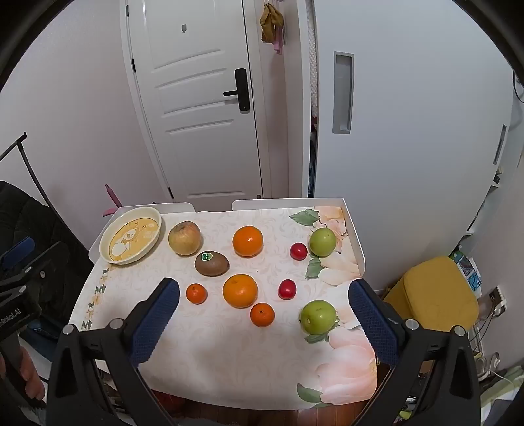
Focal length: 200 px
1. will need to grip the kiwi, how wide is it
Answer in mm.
65
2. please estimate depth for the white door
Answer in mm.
1012
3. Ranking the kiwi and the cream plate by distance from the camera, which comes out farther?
cream plate
